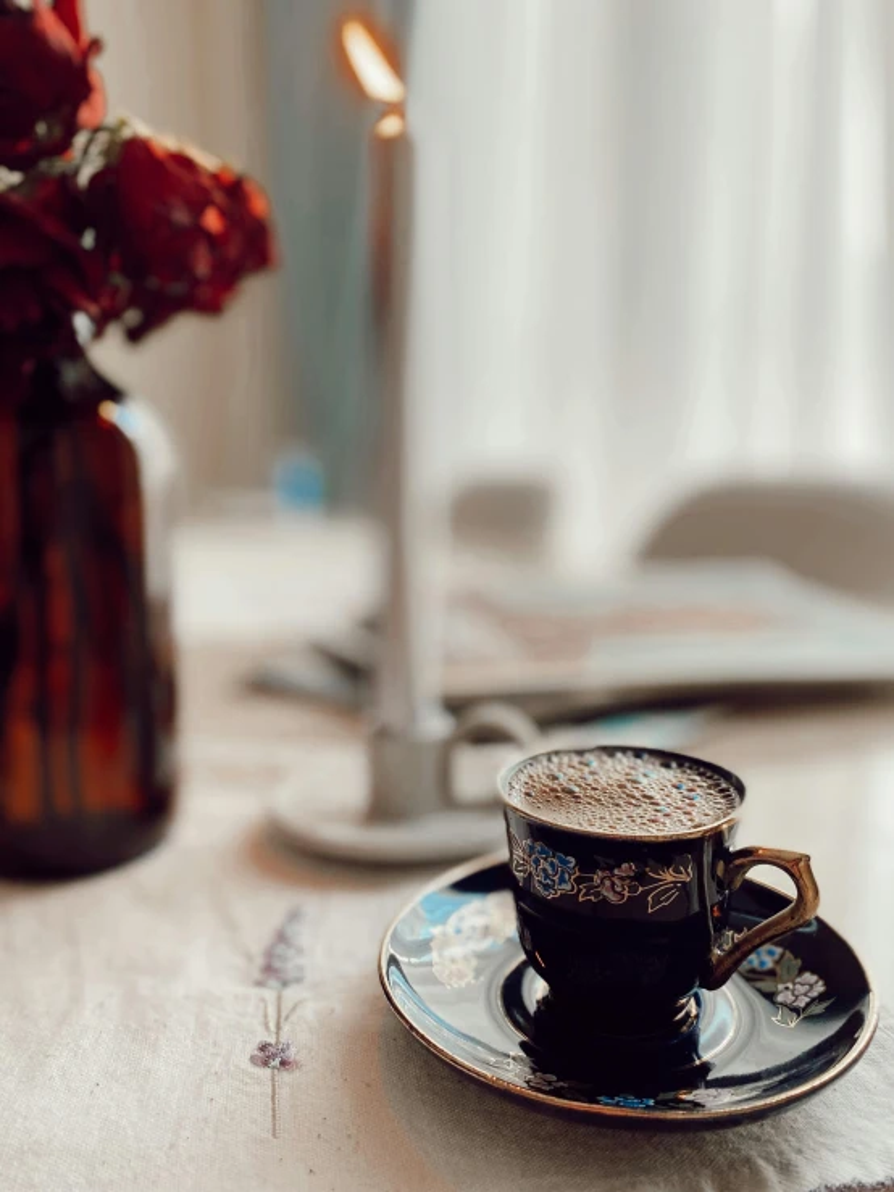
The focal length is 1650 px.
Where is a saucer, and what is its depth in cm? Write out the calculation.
Pixel: (622, 1084)
Opposite edges: (380, 973), (864, 1046)
Span in the image = sqrt((864 - 380)^2 + (1046 - 973)^2) = 489 px
Physical span: about 11.9 cm
Depth = focal length * physical span / span in the image = 1650 * 11.9 / 489 = 40.2 cm
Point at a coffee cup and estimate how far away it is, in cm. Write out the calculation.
Pixel: (633, 881)
Opposite edges: (555, 752), (694, 1020)
Span in the image = sqrt((694 - 555)^2 + (1020 - 752)^2) = 302 px
Physical span: about 7.2 cm
Depth = focal length * physical span / span in the image = 1650 * 7.2 / 302 = 39.3 cm
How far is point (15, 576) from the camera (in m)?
0.49
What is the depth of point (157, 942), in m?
0.47
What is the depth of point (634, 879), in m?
0.39
